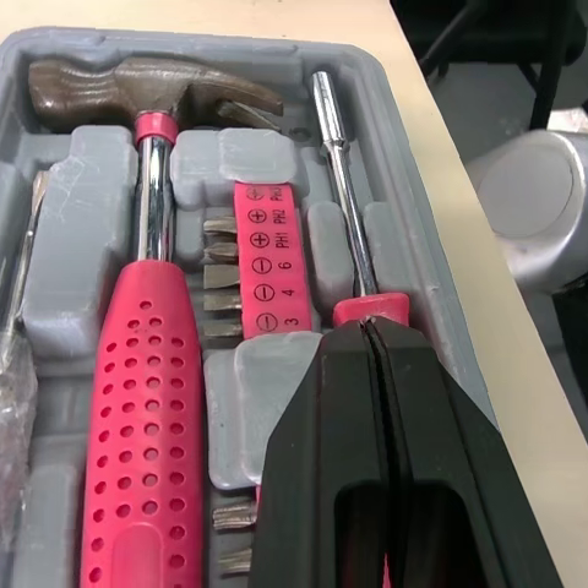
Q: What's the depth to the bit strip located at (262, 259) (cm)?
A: ~12 cm
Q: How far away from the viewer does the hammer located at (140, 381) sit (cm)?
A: ~10 cm
